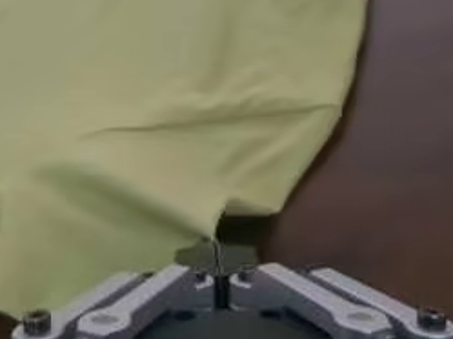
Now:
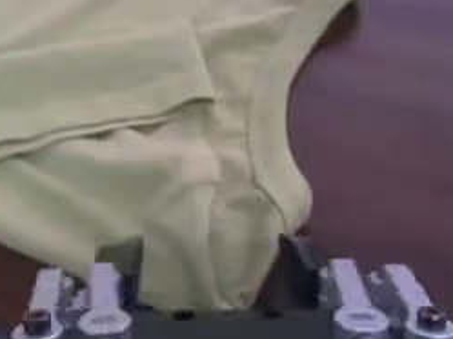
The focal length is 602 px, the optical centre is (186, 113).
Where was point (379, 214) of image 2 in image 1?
[397, 102]
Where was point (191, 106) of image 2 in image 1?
moved
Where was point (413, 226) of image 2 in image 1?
[434, 98]
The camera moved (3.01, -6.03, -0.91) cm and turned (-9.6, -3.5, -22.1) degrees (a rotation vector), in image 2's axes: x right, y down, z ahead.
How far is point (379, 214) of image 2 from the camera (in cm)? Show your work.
In image 1: (397, 102)
Lens distortion: small
Without the rotation = (397, 102) rotated by (9.6, 3.5, 22.1) degrees = (447, 91)
Parallax in y = 91 - 214 = -123 px
Pixels from centre = 91 - 113 = -22 px
Depth = (focal length * move down - pixels from centre * move ahead) / parallax = (602 * (-6.03) - (-22) * (-0.91)) / (-123) = (-3630.06 - 20.02) / (-123) = -3650.08 / (-123) = 29.7 cm
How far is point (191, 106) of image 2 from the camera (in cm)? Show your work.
In image 1: it moved, so can't triangulate
Estimated depth ~ 32.7 cm
